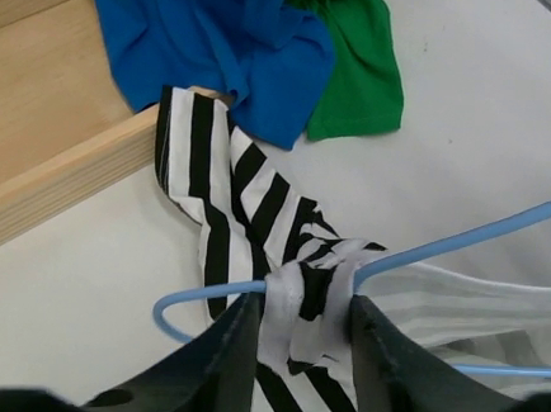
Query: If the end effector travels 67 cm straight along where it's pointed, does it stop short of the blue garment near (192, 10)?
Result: No.
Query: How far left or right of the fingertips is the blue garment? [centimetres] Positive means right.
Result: -11.9
